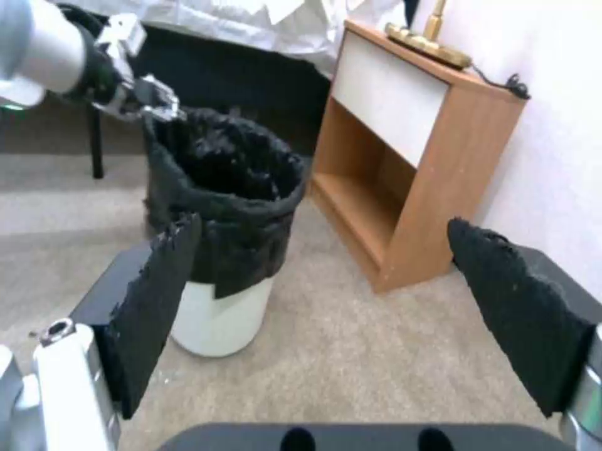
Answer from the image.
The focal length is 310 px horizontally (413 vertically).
Which of the spot at pixel (565, 64) and the bin near (219, 312) is at the greater distance from the camera?
Answer:
The spot at pixel (565, 64).
Work out whether the spot at pixel (295, 171) or the spot at pixel (506, 45) is the more distant one.
Answer:
The spot at pixel (506, 45), it's more distant.
What's the distance to the spot at pixel (401, 216) from the camera position?
Answer:
73.4 centimeters or so.
Looking at this photo, what's the depth of the spot at pixel (302, 329)?
Answer:
Its depth is about 66.9 centimeters.
How far into the scene is the spot at pixel (310, 54), counting from the camera?
Answer:
Somewhere near 87.3 centimeters.
how far away is the spot at pixel (491, 247) from the camera in this shot
Answer:
9.8 centimeters.
Estimate, in the real 3D scene, the distance from the spot at pixel (295, 171) to the bin near (219, 312).
Answer:
~22.2 centimeters
